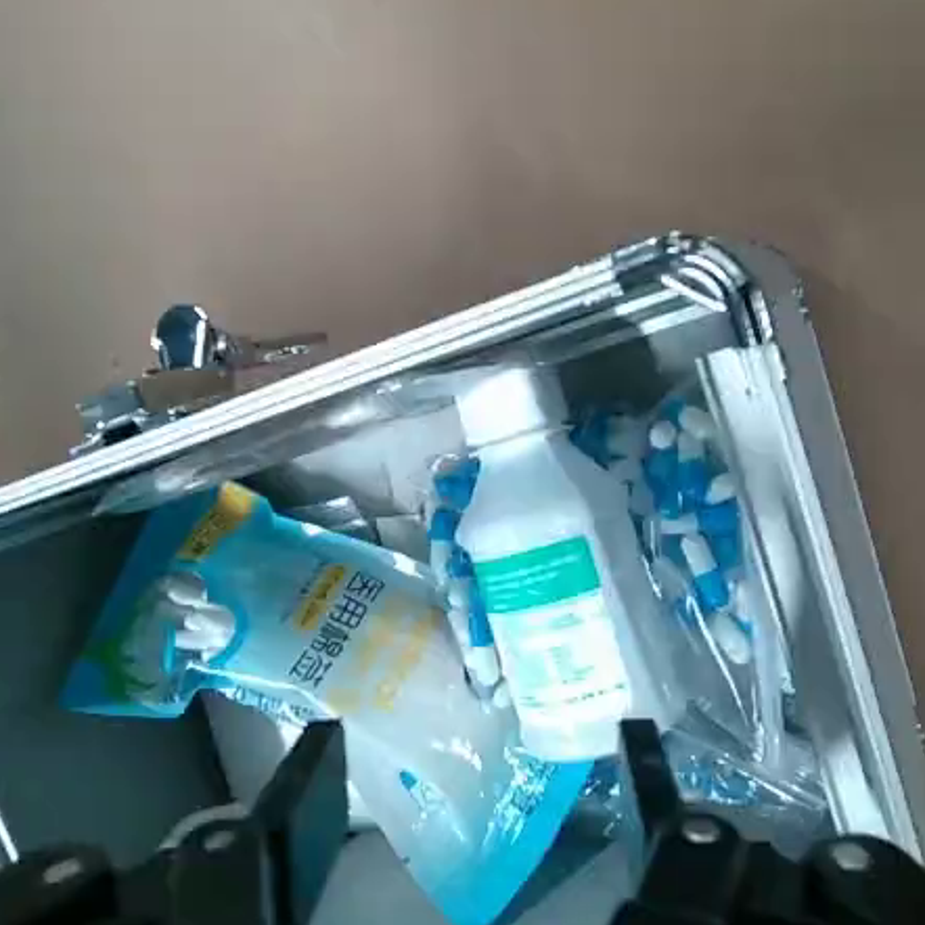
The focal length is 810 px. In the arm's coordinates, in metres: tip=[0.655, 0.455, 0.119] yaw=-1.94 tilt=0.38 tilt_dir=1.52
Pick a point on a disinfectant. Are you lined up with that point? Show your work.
Disinfectant: pixel (538, 591)
Where the gripper would land: (565, 644)
Error right in the image ≈ -0.007 m
Error up in the image ≈ 0.012 m
Image right, in the arm's axes = (cos(yaw), sin(yaw)) = (cos(-1.94), sin(-1.94)) = (-0.361, -0.933)
Image up, in the arm's axes = (-sin(yaw), cos(yaw)) = (0.933, -0.361)
Move = error right × image right + error up × image up = -0.007 × (-0.361, -0.933) + 0.012 × (0.933, -0.361) = (0.014, 0.002) m
Goal = tip + move = (0.655, 0.455) + (0.014, 0.002) = (0.669, 0.457) m
Distance to move = √(0.014² + 0.002²) = 0.014 m
Lined up (within 0.02 m)? 0.014 < 0.02, so yes
